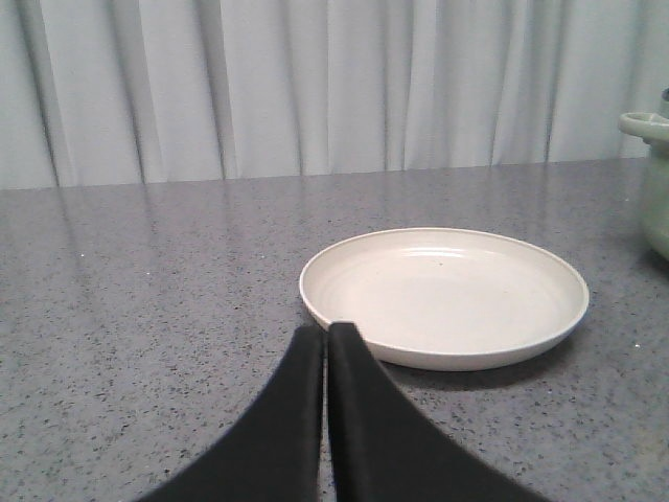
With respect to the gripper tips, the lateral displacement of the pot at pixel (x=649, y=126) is 23.0cm right.
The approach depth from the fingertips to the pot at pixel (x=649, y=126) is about 25.6cm.
